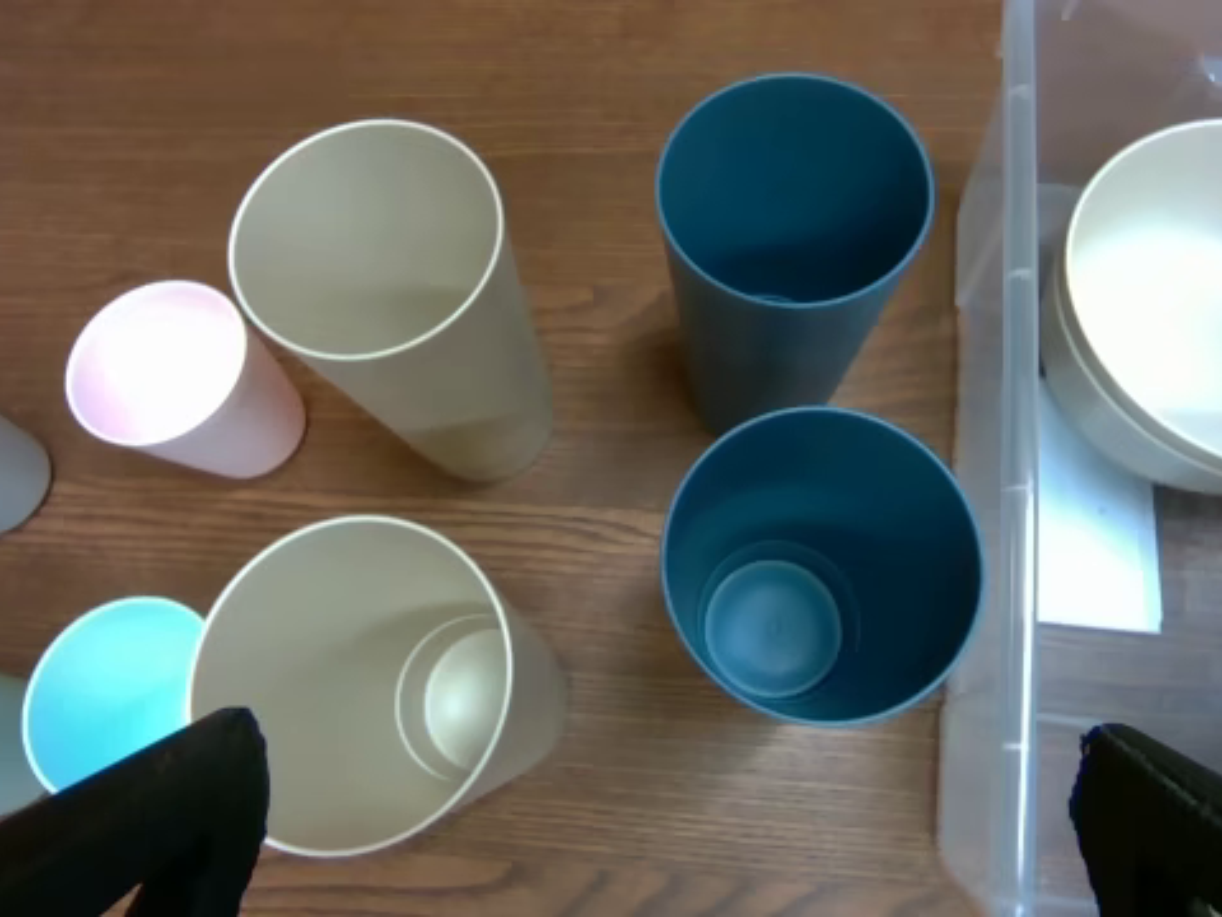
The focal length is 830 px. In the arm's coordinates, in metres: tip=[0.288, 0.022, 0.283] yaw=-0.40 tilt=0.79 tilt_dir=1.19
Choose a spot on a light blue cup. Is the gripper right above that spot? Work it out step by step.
Light blue cup: at (105, 699)
Where the gripper would land: (688, 749)
Offset right in the image ≈ -0.239 m
Offset up in the image ≈ 0.016 m
Image right, in the arm's axes = (cos(yaw), sin(yaw)) = (cos(-0.40), sin(-0.40)) = (0.921, -0.389)
Image up, in the arm's axes = (-sin(yaw), cos(yaw)) = (0.389, 0.921)
Move = offset right × image right + offset up × image up = -0.239 × (0.921, -0.389) + 0.016 × (0.389, 0.921) = (-0.214, 0.108) m
Goal = tip + move = (0.288, 0.022) + (-0.214, 0.108) = (0.074, 0.130) m
Distance to move = √((-0.214)² + 0.108²) = 0.240 m
Lined up (within 0.02 m)? 0.240 ≥ 0.02, so no
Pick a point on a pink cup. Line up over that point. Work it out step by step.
Pink cup: at (179, 390)
Where the gripper would land: (688, 749)
Offset right in the image ≈ -0.228 m
Offset up in the image ≈ 0.148 m
Image right, in the arm's axes = (cos(yaw), sin(yaw)) = (cos(-0.40), sin(-0.40)) = (0.921, -0.389)
Image up, in the arm's axes = (-sin(yaw), cos(yaw)) = (0.389, 0.921)
Move = offset right × image right + offset up × image up = -0.228 × (0.921, -0.389) + 0.148 × (0.389, 0.921) = (-0.152, 0.225) m
Goal = tip + move = (0.288, 0.022) + (-0.152, 0.225) = (0.136, 0.247) m
Distance to move = √((-0.152)² + 0.225²) = 0.272 m
Lined up before the move (within 0.02 m)? 0.272 ≥ 0.02, so no
